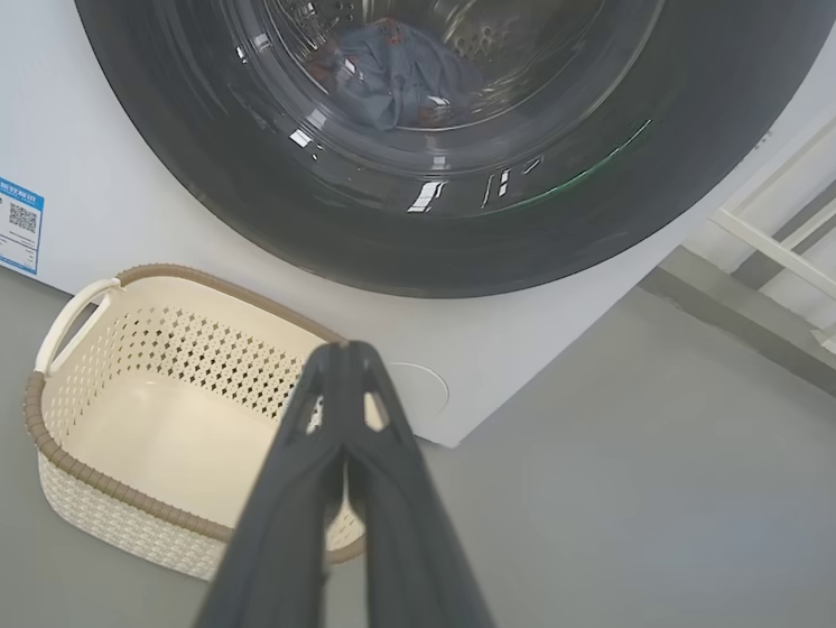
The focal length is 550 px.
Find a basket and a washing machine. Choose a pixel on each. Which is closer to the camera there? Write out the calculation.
Basket: at (158, 399), depth ~ 57.1 cm
Washing machine: at (391, 91), depth ~ 51.0 cm
Compare the depths: 51.0 < 57.1
Closer: washing machine
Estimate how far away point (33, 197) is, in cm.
51.1
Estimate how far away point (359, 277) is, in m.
0.473
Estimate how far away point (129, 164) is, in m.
0.479
